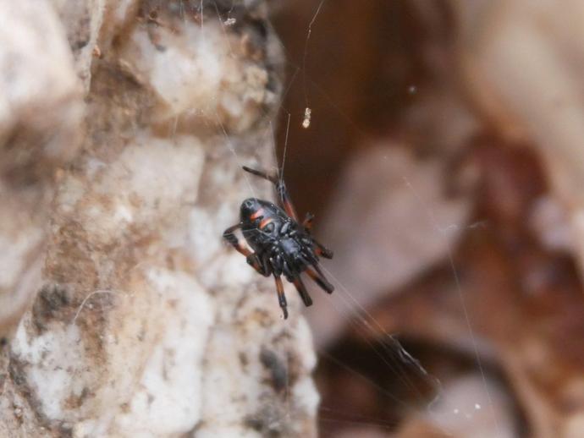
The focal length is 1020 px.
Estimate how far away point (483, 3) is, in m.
0.069
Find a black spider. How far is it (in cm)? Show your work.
Pixel: (279, 242)
Edges: (244, 166), (311, 303)
Size in the image = sqrt((311 - 244)^2 + (303 - 166)^2) = 153 px
Physical size: about 1.0 cm
Distance from the camera = focal length * physical size / size in the image = 1020 * 1.0 / 153 = 6.7 cm
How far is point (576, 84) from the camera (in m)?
0.067
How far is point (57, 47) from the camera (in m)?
0.045
